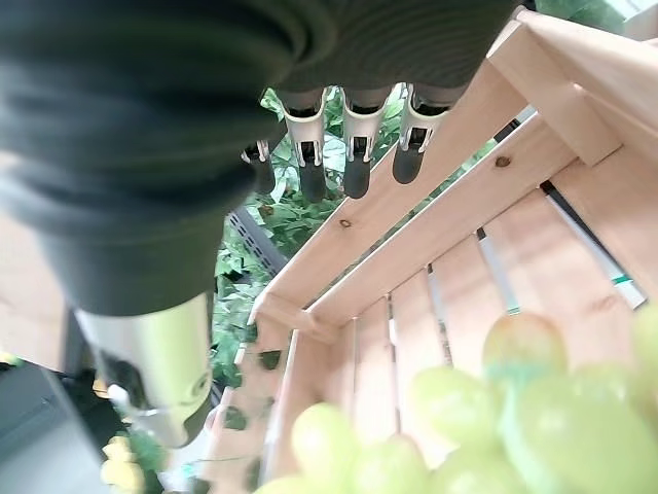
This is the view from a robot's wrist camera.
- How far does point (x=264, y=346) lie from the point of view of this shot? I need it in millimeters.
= 420
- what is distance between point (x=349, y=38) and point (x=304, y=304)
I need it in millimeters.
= 424
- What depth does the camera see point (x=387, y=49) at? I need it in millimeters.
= 73
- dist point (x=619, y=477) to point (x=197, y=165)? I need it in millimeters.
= 168
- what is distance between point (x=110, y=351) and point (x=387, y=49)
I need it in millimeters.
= 120
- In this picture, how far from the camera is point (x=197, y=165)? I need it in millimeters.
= 63
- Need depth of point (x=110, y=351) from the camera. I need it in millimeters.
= 109
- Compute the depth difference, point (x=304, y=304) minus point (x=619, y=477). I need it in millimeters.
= 366
